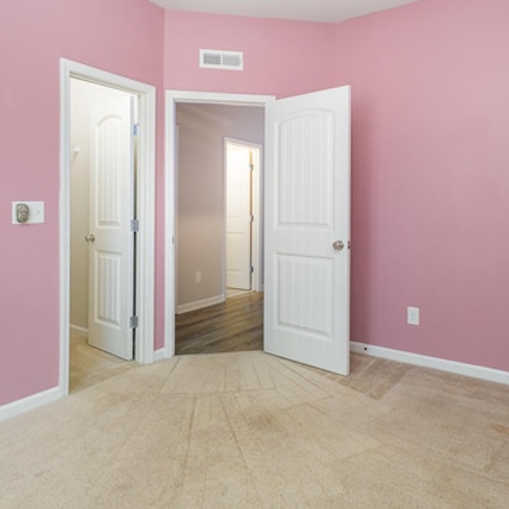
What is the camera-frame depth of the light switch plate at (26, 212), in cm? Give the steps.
Opposite edges: (11, 212), (44, 212)
Physical size across the view ≈ 18.9 cm
Size in the image = 44 - 11 = 33 px
Focal length ≈ 410 px
Depth = focal length · physical size / size in the image = 410 · 18.9 / 33 = 234.8 cm
